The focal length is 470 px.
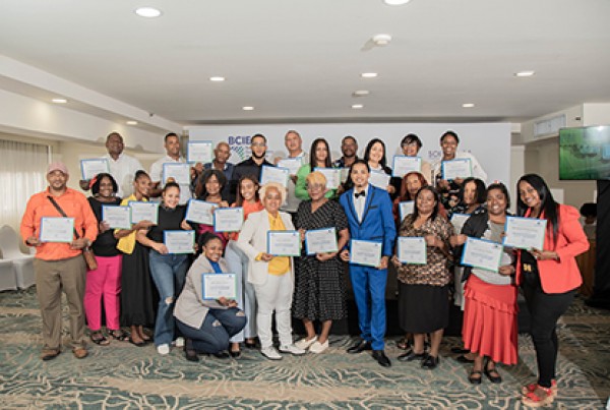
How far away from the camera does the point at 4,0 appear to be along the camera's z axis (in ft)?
9.80

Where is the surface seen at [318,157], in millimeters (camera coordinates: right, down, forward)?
(133, -463, 4594)

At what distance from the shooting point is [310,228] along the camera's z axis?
156 inches

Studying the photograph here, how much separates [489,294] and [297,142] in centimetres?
250

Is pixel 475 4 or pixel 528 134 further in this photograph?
pixel 528 134

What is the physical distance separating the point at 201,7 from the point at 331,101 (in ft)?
12.2

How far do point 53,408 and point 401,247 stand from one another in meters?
2.69

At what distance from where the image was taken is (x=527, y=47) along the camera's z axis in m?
4.04

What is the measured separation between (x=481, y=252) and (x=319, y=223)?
1304mm

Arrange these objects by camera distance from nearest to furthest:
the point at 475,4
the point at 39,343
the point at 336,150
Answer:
the point at 475,4, the point at 39,343, the point at 336,150

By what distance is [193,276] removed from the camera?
12.8 feet

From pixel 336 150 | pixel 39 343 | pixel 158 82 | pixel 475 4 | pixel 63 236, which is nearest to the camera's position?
pixel 475 4

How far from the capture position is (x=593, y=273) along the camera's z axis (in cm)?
629

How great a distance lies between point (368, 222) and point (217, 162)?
210 cm

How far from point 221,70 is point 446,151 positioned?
2.53 meters

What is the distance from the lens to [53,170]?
3842 mm

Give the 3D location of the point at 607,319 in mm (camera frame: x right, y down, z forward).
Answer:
(3381, 1284, 5297)

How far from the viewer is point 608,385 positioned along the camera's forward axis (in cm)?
352

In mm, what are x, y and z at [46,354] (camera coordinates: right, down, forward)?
(-2187, 1263, 4004)

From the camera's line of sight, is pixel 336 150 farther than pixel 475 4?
Yes

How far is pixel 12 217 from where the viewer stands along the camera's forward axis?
797 cm

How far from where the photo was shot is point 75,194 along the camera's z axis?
3988 millimetres

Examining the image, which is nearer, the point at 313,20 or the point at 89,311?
the point at 313,20
